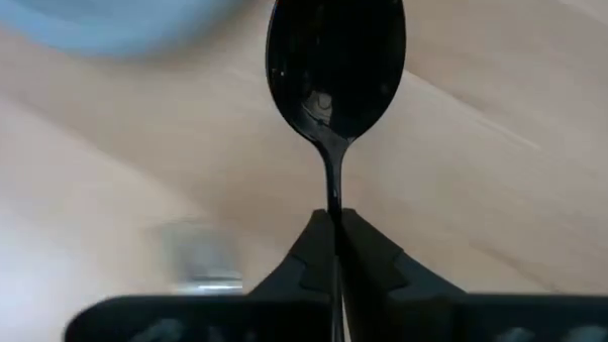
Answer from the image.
Please identify which of the point at 489,173 and the dark spoon @ 335,63 is nearest the camera.
[a] the point at 489,173 [b] the dark spoon @ 335,63
b
Please identify which of the point at 254,12 and the point at 189,280 is nearest the camera.
[a] the point at 189,280 [b] the point at 254,12
b
Please identify which of the point at 188,255 and the point at 548,99 is nearest the camera.
[a] the point at 548,99 [b] the point at 188,255
a
So how far away from us is the point at 115,174 in this picture?
[a] 5.6 inches [b] 10.2 inches
a
Depth to the point at 266,90, please.
[a] 5.1 inches [b] 9.9 inches
a
